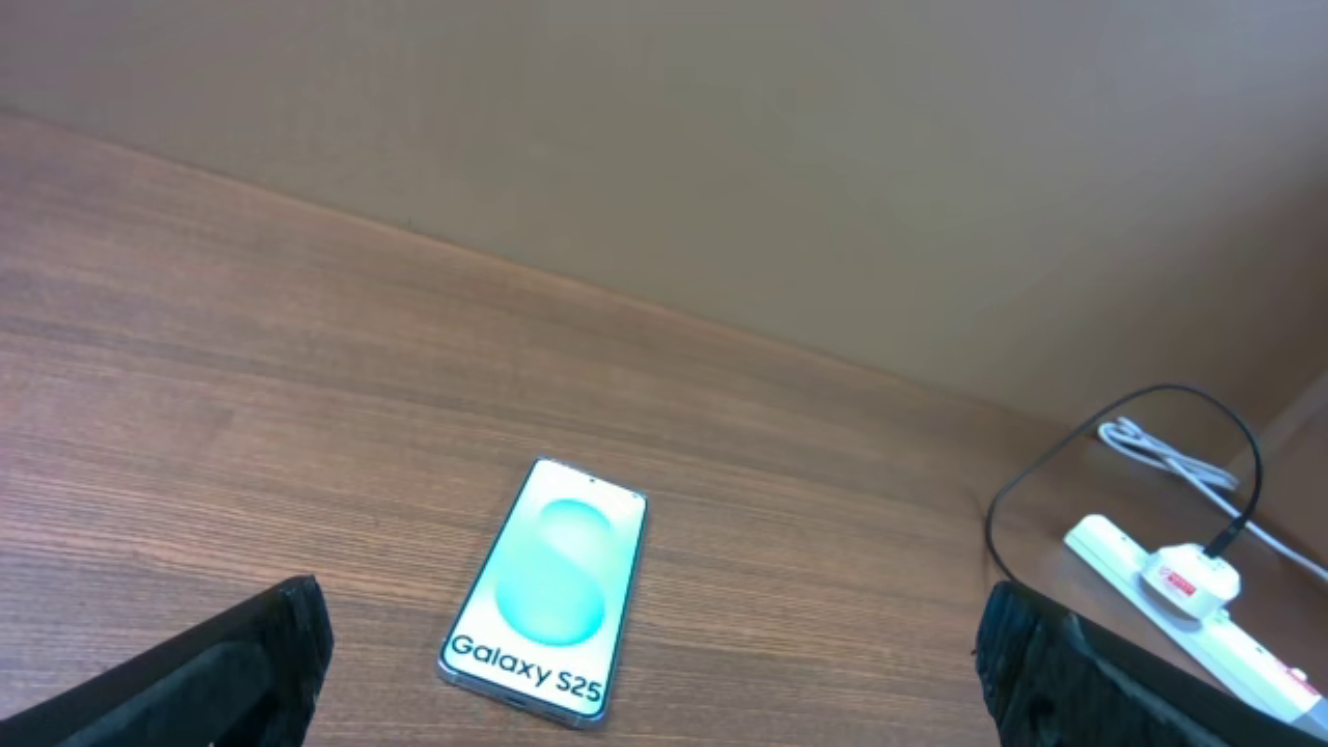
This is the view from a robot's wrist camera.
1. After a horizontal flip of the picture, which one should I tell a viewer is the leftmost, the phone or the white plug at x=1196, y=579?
the white plug
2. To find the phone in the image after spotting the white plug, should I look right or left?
left
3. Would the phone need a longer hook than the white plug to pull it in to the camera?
no
